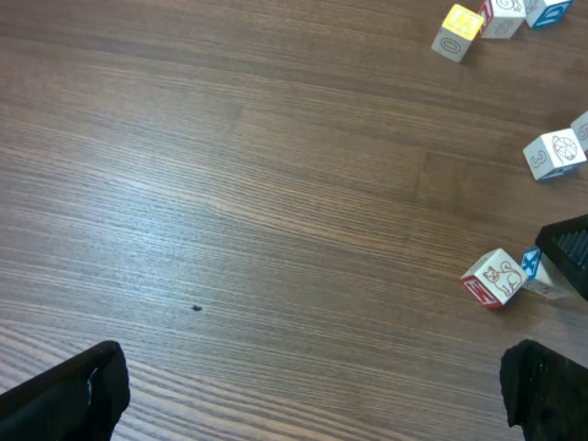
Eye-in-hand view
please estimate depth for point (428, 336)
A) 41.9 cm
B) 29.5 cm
B
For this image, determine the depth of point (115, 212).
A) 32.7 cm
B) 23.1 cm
A
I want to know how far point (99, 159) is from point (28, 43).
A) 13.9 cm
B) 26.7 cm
A
